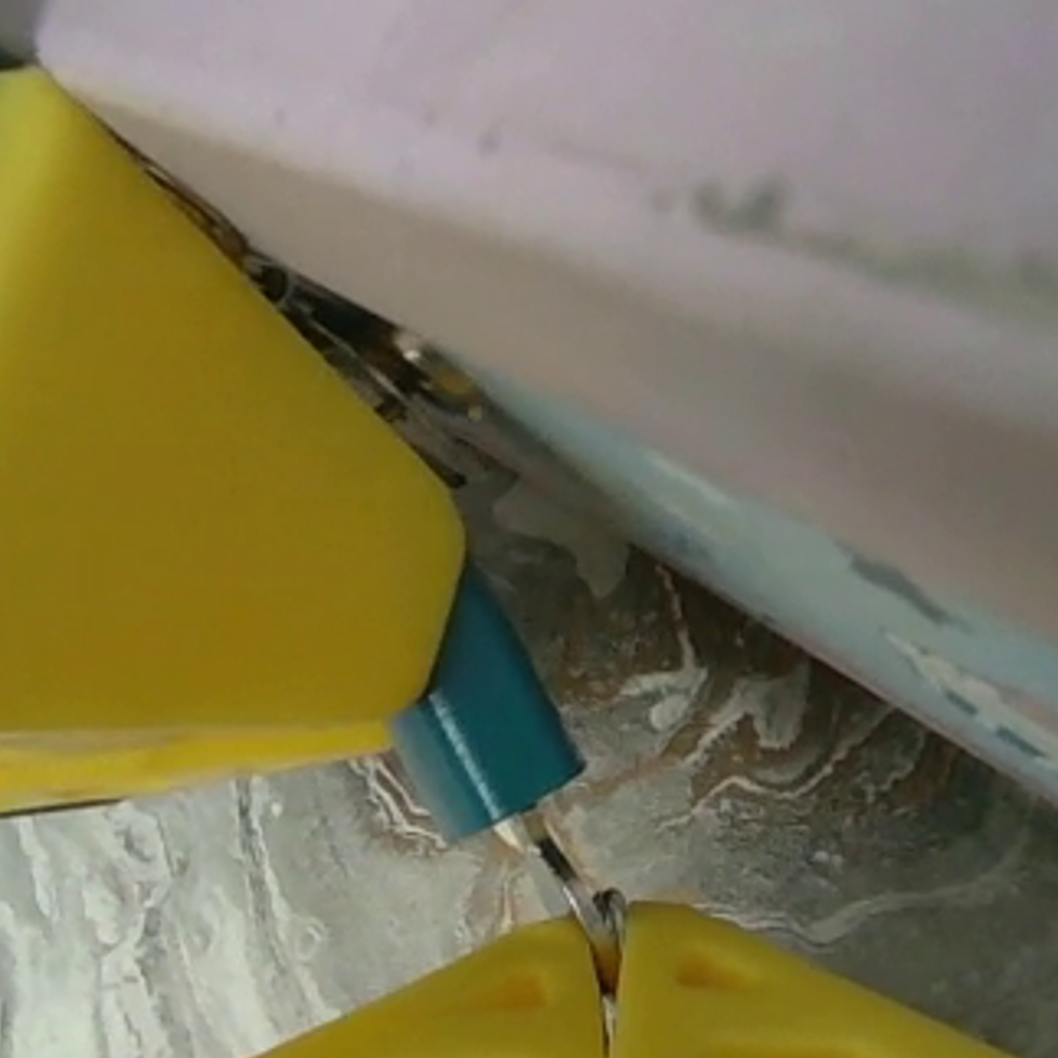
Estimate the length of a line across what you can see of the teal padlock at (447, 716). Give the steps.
True size ≈ 1.0 cm
Edge pixels: (396, 744), (535, 671)
Size in pixels = √((535 − 396)² + (744 − 671)²) = 157 px
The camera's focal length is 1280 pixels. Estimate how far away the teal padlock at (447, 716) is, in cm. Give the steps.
Depth = focal length × true size ÷ size in pixels = 1280 × 1.0 ÷ 157 = 8.2 cm
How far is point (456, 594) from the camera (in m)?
0.081
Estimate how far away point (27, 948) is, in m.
0.163
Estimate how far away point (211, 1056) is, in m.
0.142
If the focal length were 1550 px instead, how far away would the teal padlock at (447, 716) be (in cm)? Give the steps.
Depth = focal length × true size ÷ size in pixels = 1550 × 1.0 ÷ 157 = 9.9 cm
